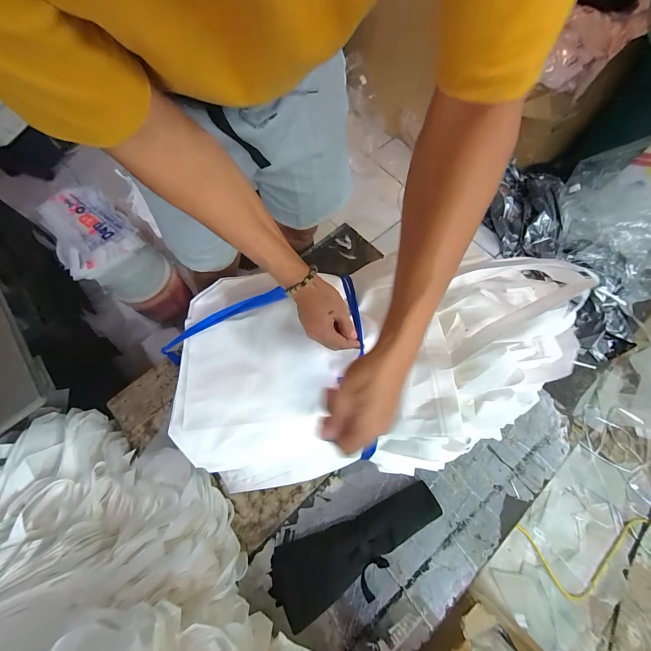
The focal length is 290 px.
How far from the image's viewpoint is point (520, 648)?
20.83 inches

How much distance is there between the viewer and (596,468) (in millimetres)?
986

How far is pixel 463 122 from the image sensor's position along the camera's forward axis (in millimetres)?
253

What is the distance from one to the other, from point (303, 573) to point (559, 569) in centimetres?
88.3

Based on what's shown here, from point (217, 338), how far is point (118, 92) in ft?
1.078

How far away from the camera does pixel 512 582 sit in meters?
0.876

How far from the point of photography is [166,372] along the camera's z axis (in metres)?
0.672

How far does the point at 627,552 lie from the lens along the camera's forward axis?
89.0cm

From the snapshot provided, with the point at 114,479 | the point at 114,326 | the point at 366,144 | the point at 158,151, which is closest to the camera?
the point at 158,151

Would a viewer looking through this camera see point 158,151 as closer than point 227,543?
Yes

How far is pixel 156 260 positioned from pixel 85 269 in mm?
215

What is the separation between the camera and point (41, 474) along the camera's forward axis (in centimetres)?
50.1

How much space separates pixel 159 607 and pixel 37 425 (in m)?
0.400

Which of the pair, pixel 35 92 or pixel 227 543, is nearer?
pixel 35 92

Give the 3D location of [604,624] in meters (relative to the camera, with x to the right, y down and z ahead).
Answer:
(0.807, 0.865, 0.829)

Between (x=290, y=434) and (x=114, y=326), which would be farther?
(x=114, y=326)

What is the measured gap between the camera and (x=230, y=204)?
0.342 metres

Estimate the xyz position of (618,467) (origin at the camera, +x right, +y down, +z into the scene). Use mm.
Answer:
(997, 485, 976)

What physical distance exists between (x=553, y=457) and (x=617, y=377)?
0.812m

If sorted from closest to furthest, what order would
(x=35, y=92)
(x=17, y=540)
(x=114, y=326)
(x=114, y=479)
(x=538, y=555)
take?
(x=35, y=92)
(x=17, y=540)
(x=114, y=479)
(x=538, y=555)
(x=114, y=326)

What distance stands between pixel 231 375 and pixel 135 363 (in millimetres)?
811

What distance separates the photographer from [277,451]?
0.461m

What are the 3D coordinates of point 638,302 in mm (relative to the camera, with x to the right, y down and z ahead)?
(1223, -91, 1120)
